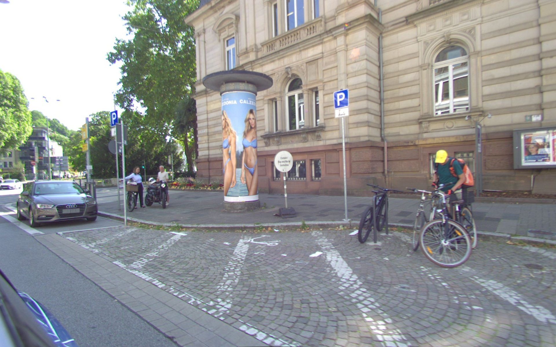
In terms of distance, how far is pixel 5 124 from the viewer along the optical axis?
67.7 m

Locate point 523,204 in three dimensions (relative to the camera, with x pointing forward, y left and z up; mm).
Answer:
(7739, -6690, -826)

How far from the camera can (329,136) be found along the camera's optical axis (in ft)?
39.5

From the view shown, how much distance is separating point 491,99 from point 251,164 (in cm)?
822

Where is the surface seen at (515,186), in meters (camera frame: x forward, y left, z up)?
(8.99, -7.52, -0.44)

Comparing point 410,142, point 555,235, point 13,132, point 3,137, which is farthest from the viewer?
point 13,132

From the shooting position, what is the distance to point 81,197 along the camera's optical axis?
373 inches

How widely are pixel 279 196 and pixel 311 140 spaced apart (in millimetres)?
2804

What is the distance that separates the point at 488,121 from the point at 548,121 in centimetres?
145

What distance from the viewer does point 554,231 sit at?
17.3 ft

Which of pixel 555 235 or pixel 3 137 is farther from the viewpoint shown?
pixel 3 137

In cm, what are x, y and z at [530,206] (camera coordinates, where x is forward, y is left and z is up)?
(731, -648, -84)

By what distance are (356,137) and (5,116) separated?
8760 cm

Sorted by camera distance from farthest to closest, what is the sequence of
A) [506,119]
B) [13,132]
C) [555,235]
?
[13,132] > [506,119] > [555,235]

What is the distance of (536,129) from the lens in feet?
28.2

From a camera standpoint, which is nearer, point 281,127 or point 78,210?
point 78,210

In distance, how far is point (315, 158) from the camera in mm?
12660

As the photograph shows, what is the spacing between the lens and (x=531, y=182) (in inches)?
347

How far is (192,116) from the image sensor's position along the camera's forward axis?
865 inches

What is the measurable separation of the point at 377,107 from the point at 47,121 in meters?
46.4

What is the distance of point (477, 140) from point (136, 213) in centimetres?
1214

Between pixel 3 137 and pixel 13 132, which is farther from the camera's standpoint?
pixel 13 132

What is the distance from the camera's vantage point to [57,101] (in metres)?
41.3
